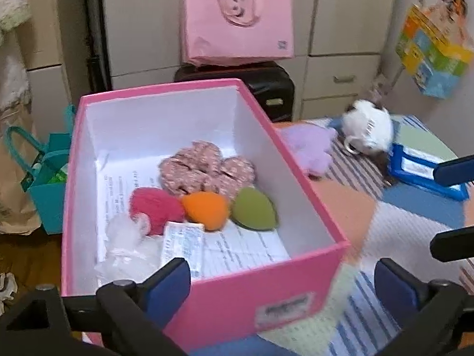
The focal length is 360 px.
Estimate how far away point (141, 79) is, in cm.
105.7
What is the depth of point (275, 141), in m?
0.362
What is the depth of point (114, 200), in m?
0.403
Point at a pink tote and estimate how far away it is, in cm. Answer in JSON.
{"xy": [237, 18], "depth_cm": 94.1}
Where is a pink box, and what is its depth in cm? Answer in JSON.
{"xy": [227, 306], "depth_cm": 24.6}
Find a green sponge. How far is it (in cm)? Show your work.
Location: (256, 209)
Endpoints: (254, 186), (254, 231)
Apparent size = 231 - 186 = 45 px
Physical size: about 4.8 cm
Depth = focal length * physical size / apparent size = 360 * 4.8 / 45 = 38.4 cm
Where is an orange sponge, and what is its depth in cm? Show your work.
Location: (205, 210)
Endpoints: (184, 211), (228, 211)
Apparent size = 228 - 184 = 44 px
Physical size: about 4.8 cm
Depth = focal length * physical size / apparent size = 360 * 4.8 / 44 = 39.3 cm
